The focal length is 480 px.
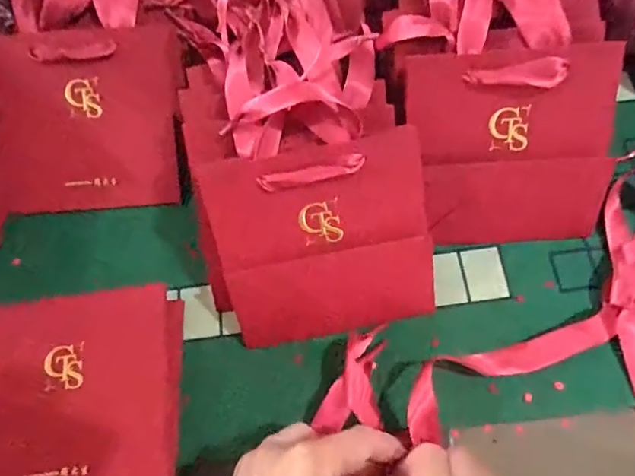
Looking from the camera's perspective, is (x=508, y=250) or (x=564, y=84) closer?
(x=564, y=84)

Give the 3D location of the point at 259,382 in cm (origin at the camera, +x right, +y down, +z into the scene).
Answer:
(-4.1, 10.3, 34.7)

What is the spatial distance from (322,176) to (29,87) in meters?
0.246

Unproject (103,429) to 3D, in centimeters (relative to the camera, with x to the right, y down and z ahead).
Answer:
(-14.3, 12.8, 32.4)

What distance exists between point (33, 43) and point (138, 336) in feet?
0.787

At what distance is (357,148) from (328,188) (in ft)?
0.101

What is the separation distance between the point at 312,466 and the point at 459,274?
0.613 feet

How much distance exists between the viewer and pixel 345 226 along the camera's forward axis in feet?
1.049

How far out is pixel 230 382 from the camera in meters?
0.347

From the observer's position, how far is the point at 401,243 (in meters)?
0.328

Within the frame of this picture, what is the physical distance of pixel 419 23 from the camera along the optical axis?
1.093ft

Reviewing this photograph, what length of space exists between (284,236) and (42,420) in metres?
0.203

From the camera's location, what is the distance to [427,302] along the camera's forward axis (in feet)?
1.141

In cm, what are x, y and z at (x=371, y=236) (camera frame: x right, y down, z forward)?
(3.6, -0.1, 32.4)

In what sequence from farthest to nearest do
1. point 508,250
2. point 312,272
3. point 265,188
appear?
point 508,250, point 312,272, point 265,188

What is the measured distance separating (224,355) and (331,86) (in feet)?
0.672

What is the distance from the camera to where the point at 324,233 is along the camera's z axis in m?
0.320

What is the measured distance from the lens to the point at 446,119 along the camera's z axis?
0.325 meters

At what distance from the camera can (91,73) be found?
38.1cm

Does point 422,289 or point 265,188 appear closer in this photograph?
point 265,188

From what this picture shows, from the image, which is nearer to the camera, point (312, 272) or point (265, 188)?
point (265, 188)

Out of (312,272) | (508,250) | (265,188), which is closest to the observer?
(265,188)

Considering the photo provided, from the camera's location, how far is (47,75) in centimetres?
37.3
